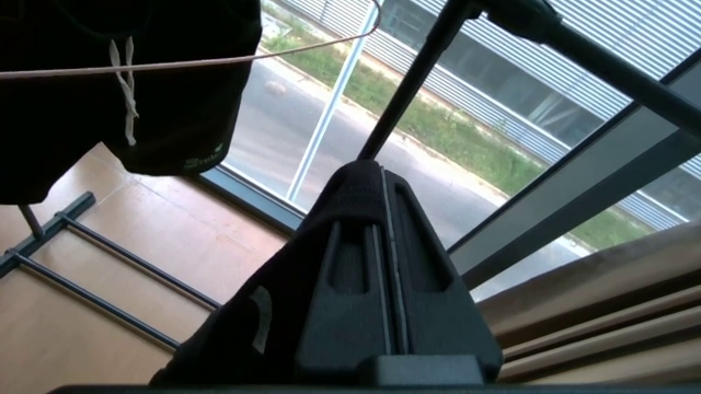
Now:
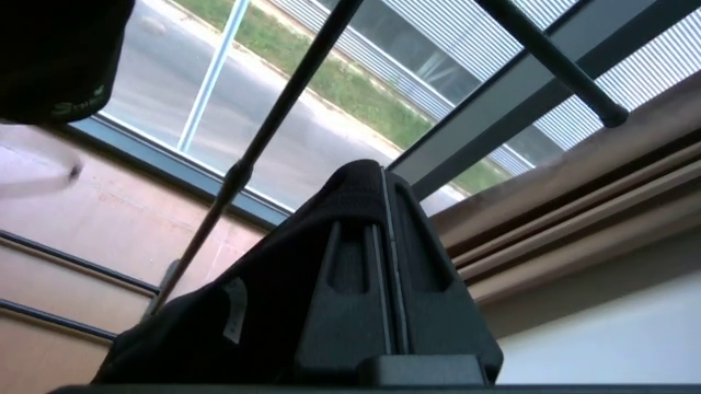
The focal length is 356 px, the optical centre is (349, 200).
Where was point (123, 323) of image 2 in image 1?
hidden
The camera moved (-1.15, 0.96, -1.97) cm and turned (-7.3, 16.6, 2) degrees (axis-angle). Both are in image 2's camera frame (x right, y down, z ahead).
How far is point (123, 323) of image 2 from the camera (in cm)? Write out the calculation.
Match in image 1: hidden, so can't triangulate
Estimated depth ≈ 92.0 cm
